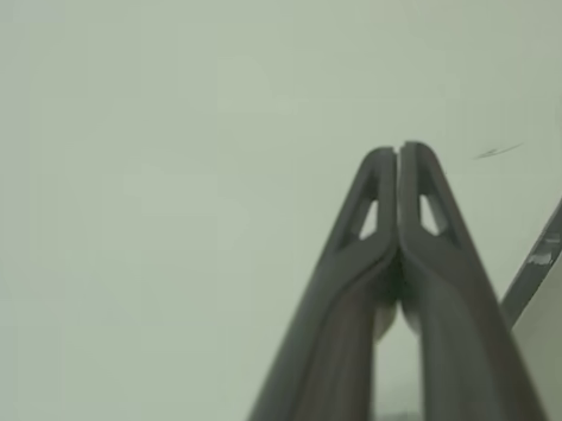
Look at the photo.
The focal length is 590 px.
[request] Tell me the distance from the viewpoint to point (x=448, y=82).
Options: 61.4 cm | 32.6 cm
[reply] 61.4 cm
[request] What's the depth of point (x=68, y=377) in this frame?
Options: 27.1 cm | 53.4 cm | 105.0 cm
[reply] 105.0 cm
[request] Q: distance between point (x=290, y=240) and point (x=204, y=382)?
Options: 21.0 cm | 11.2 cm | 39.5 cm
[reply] 39.5 cm
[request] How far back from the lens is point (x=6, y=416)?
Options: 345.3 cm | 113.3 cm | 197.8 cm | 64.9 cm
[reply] 113.3 cm
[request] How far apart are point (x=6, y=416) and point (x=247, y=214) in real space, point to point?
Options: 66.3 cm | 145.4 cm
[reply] 66.3 cm
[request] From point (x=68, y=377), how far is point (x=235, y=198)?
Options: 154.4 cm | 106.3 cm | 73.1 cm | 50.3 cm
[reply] 50.3 cm
